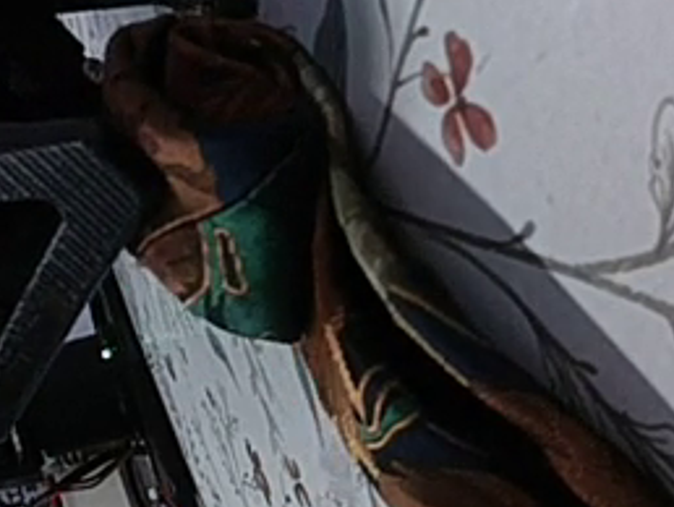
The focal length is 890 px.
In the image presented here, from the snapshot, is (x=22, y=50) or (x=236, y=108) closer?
(x=236, y=108)

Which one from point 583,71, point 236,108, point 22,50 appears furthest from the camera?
point 22,50

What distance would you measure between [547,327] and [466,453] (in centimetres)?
1.6

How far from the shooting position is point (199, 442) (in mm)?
355

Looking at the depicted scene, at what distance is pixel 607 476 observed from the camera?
0.254 ft

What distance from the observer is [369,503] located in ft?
0.53

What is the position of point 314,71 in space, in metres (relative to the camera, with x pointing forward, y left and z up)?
(0.123, 0.003, 0.025)

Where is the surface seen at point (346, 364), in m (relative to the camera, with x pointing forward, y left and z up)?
(0.108, -0.001, -0.013)

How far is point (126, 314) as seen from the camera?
49.4 cm

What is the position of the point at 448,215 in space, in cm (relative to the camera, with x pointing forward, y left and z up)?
(10.1, -1.3, 0.4)

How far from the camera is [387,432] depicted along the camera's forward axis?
102mm

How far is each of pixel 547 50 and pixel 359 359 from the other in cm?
4.6

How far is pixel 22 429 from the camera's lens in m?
0.46

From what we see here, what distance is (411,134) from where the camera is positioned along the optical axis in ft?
0.34

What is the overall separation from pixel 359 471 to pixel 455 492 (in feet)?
0.22

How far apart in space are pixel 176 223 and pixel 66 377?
0.38m

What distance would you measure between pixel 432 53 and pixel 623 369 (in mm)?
40

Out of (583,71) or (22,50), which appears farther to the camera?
(22,50)

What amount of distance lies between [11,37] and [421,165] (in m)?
0.11

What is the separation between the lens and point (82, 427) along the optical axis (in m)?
0.47

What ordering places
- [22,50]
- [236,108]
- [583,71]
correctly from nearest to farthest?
[583,71] → [236,108] → [22,50]

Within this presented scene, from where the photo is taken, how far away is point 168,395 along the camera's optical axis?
1.377 ft
